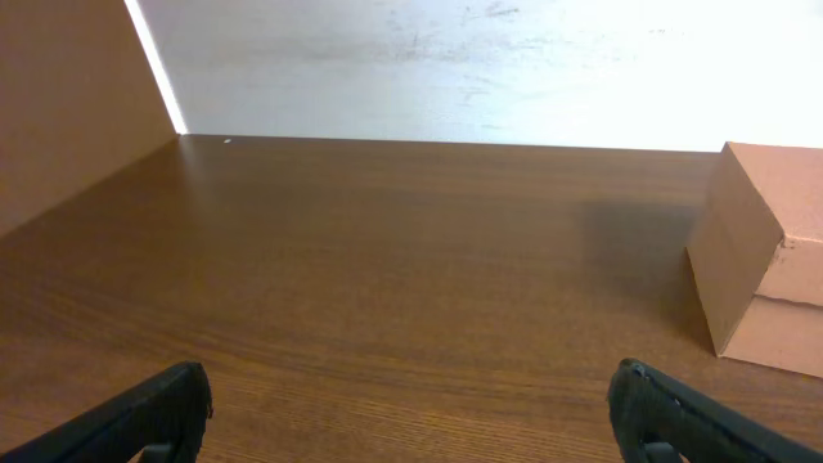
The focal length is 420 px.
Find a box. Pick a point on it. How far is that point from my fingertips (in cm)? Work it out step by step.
Where the fingertips would meet: at (407, 381), depth: about 9.5 cm
Box: at (755, 242), depth: about 25.0 cm
Ahead = object depth - fingertip depth = 25.0 - 9.5 = 15.5 cm
Right of the fingertips: about 20.9 cm
Down from the fingertips: about -2.8 cm
Straight-line distance = sqrt(ahead^2 + right^2 + down^2) = sqrt(15.5^2 + 20.9^2 + (-2.8)^2) = 26.2 cm
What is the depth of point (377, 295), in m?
0.348
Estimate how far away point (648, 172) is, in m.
0.498
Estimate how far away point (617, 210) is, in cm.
43.5
